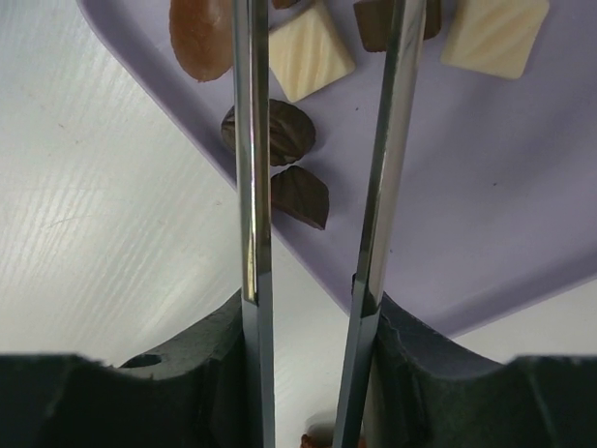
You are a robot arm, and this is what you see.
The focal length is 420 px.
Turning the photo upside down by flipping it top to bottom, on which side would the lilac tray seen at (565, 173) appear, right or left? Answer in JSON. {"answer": "right"}
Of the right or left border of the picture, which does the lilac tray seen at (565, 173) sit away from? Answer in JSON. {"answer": "left"}
